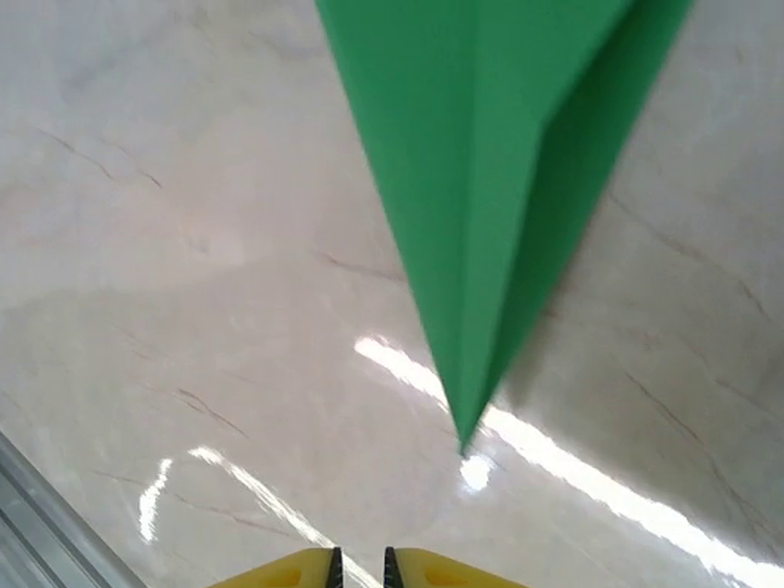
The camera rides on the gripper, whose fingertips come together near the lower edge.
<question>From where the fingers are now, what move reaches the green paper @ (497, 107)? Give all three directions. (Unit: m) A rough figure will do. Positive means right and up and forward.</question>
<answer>[0.03, 0.07, 0.05]</answer>
